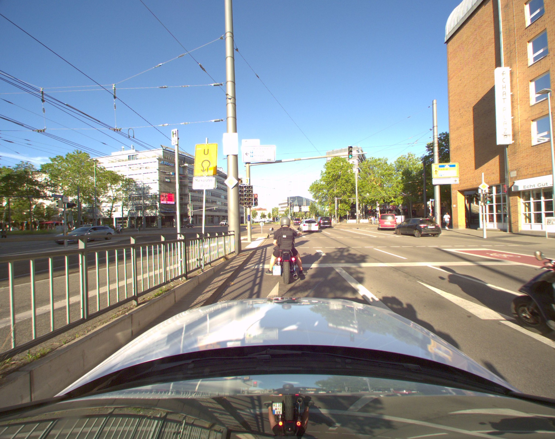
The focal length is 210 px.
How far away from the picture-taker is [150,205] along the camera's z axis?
2580 inches

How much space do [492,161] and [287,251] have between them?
2214 cm

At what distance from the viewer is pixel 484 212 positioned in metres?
19.9

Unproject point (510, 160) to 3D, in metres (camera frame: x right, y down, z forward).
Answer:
(17.50, -4.34, 15.88)

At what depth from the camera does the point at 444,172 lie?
17.9 meters

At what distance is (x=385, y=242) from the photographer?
42.4ft

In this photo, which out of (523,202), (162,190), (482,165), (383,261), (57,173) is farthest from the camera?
(162,190)

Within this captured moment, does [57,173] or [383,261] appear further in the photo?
[57,173]

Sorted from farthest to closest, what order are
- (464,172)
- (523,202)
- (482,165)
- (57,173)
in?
(57,173) > (464,172) > (482,165) > (523,202)

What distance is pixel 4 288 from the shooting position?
489 cm

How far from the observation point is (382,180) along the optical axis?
197 feet

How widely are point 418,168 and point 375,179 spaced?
12394mm

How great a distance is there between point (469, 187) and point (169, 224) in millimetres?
79043

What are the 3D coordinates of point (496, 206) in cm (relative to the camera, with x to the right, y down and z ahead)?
(1800, -100, 1739)

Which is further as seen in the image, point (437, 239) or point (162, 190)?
point (162, 190)

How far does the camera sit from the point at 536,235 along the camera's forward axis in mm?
13186

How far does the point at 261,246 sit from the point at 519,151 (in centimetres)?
2002

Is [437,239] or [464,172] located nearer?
[437,239]

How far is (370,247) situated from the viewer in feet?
35.0

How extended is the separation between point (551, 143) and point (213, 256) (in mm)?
19640

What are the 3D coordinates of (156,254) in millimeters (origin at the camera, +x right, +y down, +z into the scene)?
(-1954, 562, 3261)

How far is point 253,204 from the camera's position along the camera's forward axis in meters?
13.8

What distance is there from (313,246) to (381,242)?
4841 millimetres
